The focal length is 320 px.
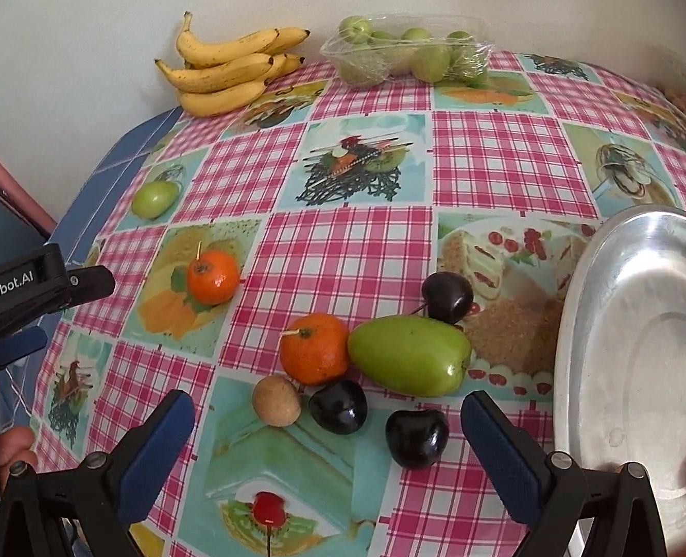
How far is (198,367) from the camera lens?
0.602ft

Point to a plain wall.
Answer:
(70, 27)

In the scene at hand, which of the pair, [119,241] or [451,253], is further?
[119,241]

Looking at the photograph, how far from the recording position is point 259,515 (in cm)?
12.6

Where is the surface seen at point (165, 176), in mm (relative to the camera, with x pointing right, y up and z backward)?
(-217, 131, -333)

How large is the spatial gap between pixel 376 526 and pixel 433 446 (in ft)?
0.164

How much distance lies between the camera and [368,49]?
0.819ft

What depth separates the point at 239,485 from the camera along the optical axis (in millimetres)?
137

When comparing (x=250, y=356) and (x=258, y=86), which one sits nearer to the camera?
(x=250, y=356)

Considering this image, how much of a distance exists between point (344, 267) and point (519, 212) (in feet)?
0.394

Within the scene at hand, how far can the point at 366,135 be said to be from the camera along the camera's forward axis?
256 millimetres

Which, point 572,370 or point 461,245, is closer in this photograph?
point 572,370

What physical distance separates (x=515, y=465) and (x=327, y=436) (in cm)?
9.9

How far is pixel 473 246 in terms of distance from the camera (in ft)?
0.576

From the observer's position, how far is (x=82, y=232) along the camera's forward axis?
1.189ft

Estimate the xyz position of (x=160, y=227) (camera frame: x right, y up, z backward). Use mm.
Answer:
(-182, 55, -277)

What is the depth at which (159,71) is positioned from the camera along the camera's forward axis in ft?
1.405

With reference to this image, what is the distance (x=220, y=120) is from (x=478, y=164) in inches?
13.52
